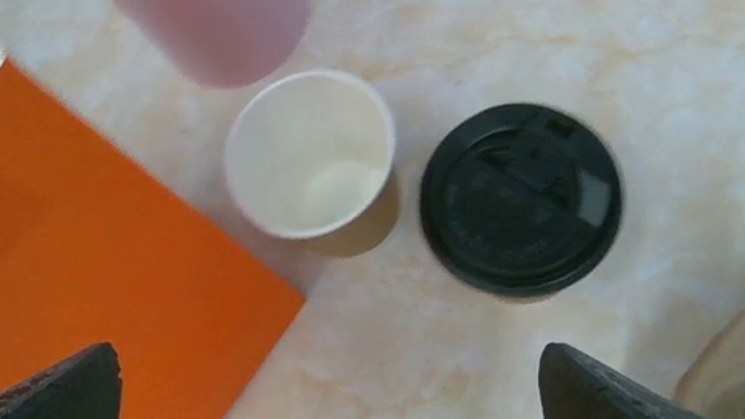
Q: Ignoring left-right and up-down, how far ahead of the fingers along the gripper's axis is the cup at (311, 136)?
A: 23 cm.
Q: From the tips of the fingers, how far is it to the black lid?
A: 18 cm.
